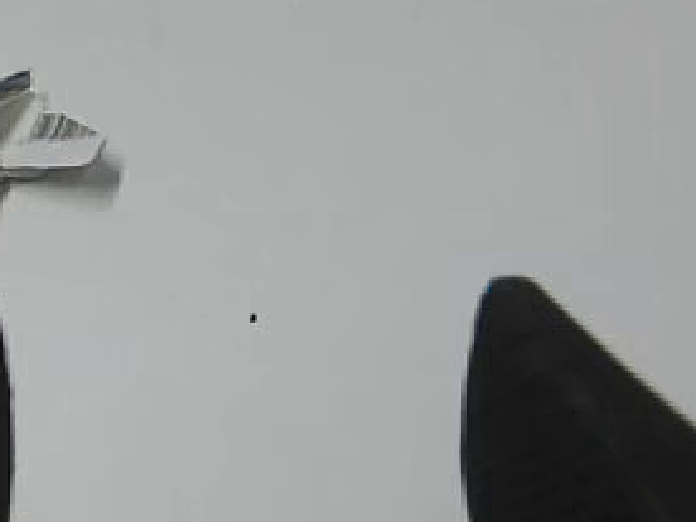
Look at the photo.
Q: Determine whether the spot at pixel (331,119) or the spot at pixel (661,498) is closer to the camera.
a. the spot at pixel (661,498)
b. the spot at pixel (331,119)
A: a
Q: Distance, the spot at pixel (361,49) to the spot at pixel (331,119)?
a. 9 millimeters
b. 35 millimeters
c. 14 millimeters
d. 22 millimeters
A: b
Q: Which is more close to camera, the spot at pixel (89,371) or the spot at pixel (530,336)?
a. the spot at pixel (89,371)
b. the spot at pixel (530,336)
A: b
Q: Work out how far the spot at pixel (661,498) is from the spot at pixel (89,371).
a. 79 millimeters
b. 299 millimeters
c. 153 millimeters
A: b
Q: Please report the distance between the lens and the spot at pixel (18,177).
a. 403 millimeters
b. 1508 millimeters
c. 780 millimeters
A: a
